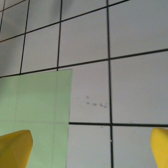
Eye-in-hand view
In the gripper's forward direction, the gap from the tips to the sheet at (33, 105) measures 15.3 centimeters.
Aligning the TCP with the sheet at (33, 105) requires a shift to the left.
